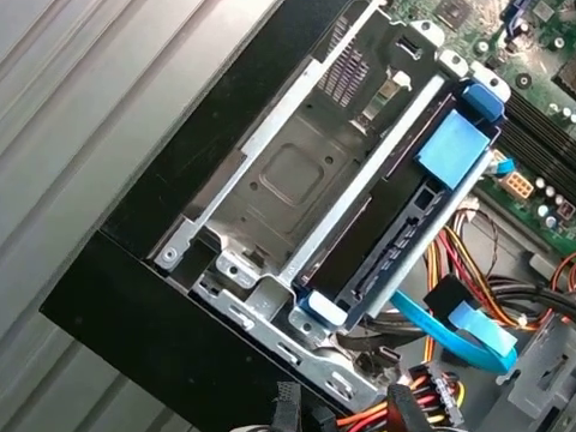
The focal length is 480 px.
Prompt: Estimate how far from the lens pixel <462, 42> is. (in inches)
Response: 13 in

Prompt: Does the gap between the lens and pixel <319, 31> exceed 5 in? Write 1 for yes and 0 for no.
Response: 1

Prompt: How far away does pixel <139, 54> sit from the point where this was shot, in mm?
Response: 345 mm

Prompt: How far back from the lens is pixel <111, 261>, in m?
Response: 0.17 m

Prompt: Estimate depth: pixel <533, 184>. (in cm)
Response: 33 cm

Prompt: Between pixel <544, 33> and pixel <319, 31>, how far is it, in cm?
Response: 25 cm

